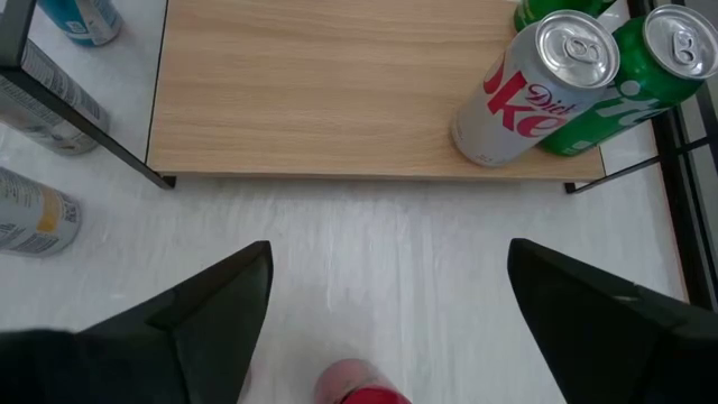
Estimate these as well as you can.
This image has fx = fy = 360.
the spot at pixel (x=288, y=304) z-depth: 12.1 inches
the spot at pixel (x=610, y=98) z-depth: 9.9 inches
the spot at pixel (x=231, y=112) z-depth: 11.6 inches
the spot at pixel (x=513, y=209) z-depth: 14.3 inches
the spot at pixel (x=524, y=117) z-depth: 9.5 inches
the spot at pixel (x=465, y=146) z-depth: 12.0 inches
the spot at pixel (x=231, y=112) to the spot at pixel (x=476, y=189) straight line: 9.4 inches
